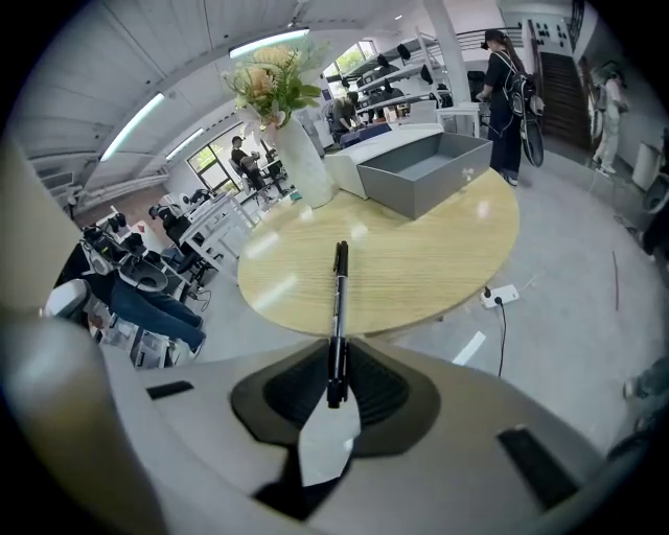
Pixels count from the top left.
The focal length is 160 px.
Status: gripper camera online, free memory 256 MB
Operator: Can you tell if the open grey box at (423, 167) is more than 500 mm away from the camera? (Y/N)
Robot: N
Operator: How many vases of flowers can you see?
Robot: Just one
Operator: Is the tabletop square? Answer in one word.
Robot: No
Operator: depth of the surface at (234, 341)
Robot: ~1118 mm
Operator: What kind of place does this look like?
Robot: It looks like a bright indoor workspace or workshop with people and equipment around.
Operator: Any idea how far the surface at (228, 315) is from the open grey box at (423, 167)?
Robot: ~1845 mm
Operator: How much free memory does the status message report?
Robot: 256 MB
